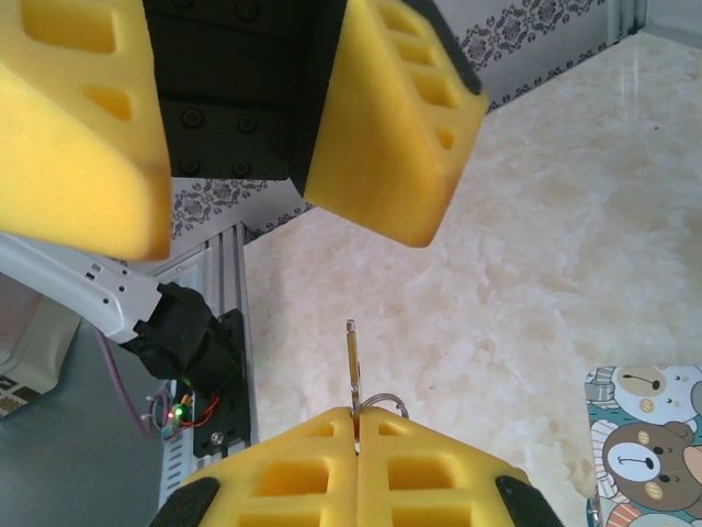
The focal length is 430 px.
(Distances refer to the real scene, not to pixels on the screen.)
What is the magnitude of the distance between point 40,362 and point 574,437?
0.723 m

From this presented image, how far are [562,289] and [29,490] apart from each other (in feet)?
2.286

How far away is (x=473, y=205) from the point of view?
22.02 inches

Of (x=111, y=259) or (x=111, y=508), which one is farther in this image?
(x=111, y=508)

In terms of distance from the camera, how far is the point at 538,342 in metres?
0.406

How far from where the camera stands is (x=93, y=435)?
0.575m

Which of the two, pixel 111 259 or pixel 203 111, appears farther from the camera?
pixel 111 259

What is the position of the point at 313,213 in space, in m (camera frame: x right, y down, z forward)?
(-0.062, -0.088, 0.701)

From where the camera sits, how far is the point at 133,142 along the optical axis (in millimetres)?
52

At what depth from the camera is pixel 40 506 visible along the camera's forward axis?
53.0cm

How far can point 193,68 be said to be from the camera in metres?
0.117

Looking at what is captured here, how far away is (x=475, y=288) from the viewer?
0.476 metres

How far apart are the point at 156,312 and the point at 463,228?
1.203 feet

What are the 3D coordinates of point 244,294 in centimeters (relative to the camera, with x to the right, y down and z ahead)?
(-15.9, 3.9, 64.1)

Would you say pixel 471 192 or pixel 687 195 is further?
pixel 471 192

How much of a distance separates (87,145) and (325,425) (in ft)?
0.198

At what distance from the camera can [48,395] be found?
675 mm
